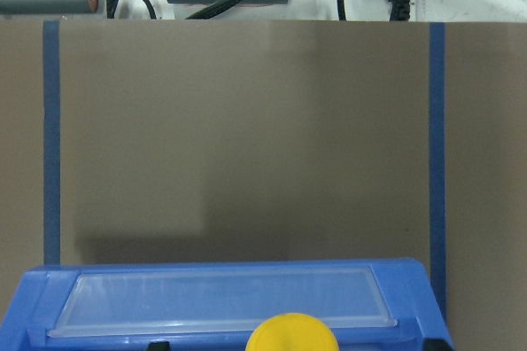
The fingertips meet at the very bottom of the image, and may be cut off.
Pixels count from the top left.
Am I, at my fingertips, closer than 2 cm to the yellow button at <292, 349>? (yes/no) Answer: Yes
